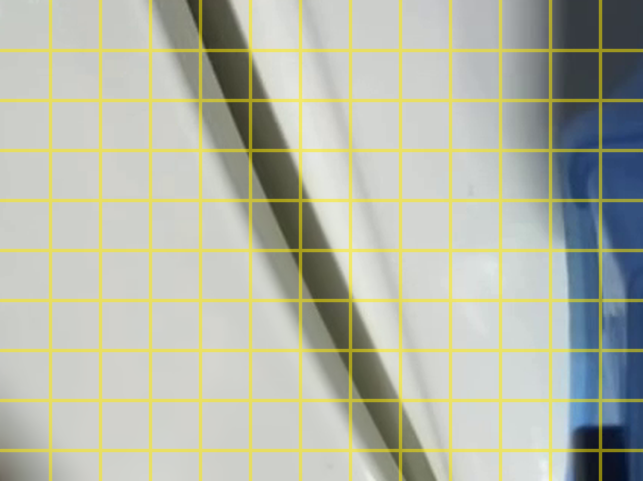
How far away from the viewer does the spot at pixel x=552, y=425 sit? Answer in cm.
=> 21.9 cm
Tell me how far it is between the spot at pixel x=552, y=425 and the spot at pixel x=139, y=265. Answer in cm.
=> 10.2 cm
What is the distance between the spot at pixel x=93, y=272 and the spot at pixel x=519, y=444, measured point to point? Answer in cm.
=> 11.1 cm
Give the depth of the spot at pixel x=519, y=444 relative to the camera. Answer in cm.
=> 22.0 cm
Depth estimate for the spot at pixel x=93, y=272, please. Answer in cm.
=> 27.7 cm
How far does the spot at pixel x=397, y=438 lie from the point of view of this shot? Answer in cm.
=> 22.9 cm
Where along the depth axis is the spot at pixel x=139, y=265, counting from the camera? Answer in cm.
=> 26.5 cm
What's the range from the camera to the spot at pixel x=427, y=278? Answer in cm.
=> 21.9 cm
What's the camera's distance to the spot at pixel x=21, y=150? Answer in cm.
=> 27.9 cm
